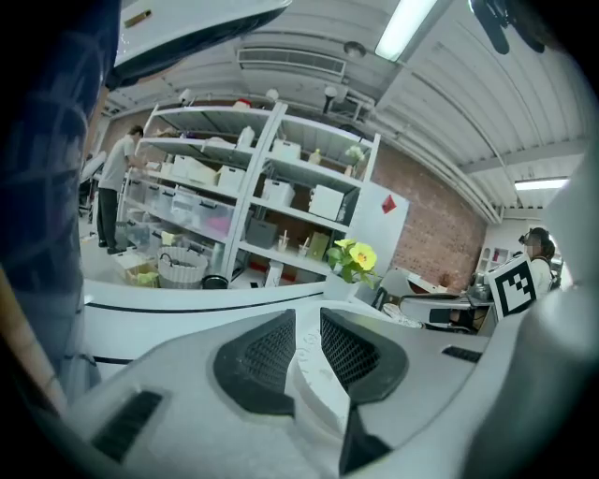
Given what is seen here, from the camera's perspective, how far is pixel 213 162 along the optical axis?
1600mm

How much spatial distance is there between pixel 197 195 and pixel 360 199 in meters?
1.443

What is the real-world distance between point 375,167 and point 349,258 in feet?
6.661

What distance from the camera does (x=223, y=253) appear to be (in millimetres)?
1239

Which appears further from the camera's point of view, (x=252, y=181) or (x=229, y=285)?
(x=229, y=285)

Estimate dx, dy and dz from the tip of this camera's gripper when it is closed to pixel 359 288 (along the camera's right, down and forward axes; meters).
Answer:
(0.539, 0.437, 1.224)

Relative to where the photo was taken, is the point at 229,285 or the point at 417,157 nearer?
the point at 229,285

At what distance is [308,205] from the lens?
1793 millimetres

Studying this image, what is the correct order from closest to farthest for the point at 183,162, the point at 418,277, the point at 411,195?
the point at 183,162 → the point at 418,277 → the point at 411,195

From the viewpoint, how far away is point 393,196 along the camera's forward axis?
1.209 metres

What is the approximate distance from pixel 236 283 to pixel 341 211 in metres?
1.284

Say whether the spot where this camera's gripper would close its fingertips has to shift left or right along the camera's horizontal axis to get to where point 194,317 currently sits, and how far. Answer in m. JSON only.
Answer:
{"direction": "left", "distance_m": 0.158}

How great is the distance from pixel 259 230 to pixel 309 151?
1.214 metres

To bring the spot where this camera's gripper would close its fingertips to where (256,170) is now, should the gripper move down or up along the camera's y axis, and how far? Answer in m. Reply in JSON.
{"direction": "up", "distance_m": 0.654}

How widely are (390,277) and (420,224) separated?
4.139ft

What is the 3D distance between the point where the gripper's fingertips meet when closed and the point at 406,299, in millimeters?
157

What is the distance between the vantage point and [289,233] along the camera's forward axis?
1802 millimetres

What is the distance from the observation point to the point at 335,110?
59.36 inches

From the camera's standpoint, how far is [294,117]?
1052 millimetres

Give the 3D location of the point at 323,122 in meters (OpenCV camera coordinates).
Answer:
(0.249, -1.662, 1.640)

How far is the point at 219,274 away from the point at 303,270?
0.989 m

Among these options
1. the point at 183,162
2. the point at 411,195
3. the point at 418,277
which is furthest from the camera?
the point at 411,195

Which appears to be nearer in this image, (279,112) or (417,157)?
(279,112)

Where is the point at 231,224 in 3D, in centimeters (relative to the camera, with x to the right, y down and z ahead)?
(-64.2, -13.9, 114.2)

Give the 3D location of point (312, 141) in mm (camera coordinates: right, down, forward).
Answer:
(72, -1083, 1369)

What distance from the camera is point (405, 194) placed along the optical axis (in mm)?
1813

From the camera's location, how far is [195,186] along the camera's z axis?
3.601ft
